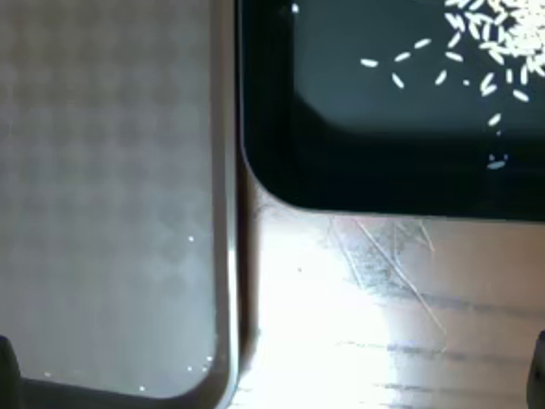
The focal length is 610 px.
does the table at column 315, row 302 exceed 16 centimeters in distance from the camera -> yes
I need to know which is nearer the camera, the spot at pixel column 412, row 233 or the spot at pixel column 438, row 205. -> spot at pixel column 438, row 205
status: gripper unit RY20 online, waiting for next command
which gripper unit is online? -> unit RY20
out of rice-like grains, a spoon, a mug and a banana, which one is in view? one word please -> grains
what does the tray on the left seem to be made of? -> it looks like it's made of metal.
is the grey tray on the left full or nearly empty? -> it's nearly empty, with just a few tiny white specks on it.
